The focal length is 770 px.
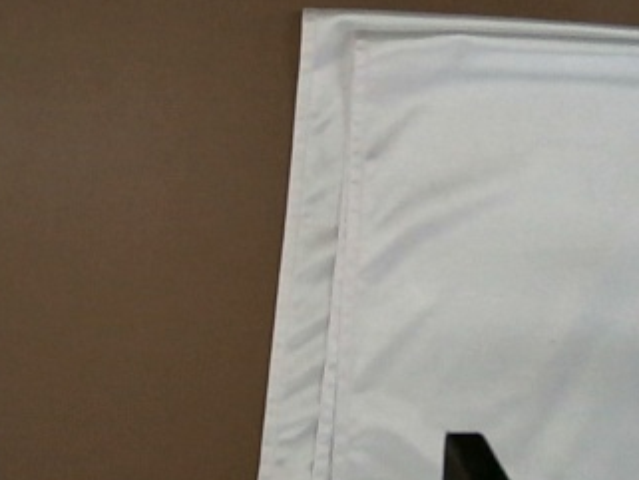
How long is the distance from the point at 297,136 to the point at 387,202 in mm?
86

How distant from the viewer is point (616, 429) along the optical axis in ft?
2.004

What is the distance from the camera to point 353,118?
594mm

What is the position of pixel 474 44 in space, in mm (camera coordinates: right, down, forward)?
(118, -150, 589)

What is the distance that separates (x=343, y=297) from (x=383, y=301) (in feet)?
0.100

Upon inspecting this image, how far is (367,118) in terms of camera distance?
595 millimetres

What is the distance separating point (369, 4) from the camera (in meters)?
0.594

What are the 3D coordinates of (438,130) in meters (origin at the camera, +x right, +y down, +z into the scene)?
(0.091, -0.085, 0.596)

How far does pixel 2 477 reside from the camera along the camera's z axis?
2.014ft

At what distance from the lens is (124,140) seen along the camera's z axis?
23.62 inches

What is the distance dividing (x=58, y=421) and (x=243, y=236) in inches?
8.21

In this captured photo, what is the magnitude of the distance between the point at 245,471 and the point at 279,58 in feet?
1.059

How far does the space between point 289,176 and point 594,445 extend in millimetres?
308

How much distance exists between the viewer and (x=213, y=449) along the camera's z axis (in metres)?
0.613

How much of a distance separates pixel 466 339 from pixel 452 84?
19.5cm

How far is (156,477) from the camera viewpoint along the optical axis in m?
0.614

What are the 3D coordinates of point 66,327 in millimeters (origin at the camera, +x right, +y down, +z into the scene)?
(-201, 69, 608)

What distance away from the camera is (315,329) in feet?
1.988
